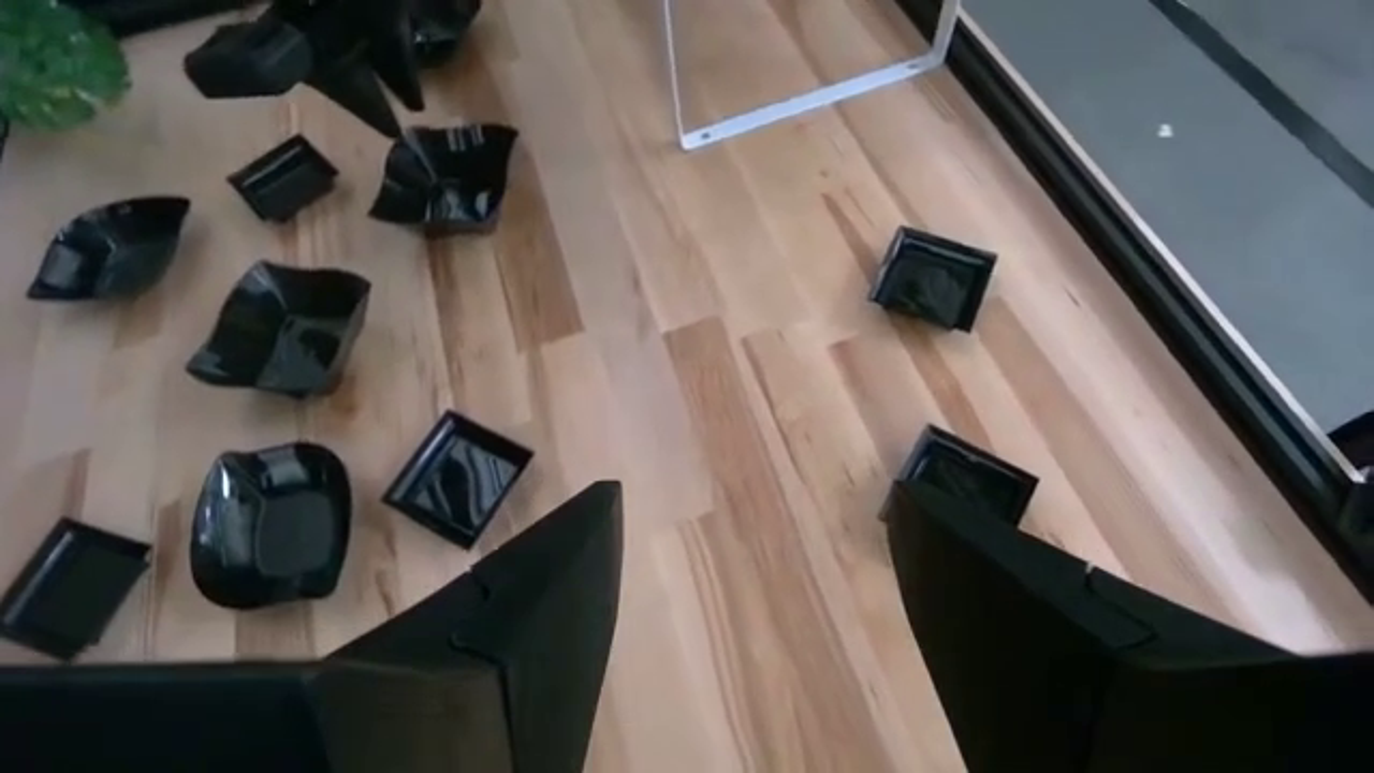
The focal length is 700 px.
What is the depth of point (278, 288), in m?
0.430
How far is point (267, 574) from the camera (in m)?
0.354
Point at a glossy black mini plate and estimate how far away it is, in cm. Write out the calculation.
Position in the image: (932, 271)
Edge pixels: (884, 263), (984, 295)
Apparent size = √((984 - 884)² + (295 - 263)²) = 105 px
True size ≈ 6.2 cm
Depth = focal length × true size / apparent size = 700 × 6.2 / 105 = 41.3 cm
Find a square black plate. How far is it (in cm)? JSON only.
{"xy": [82, 570], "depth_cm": 37.1}
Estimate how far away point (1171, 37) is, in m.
1.779
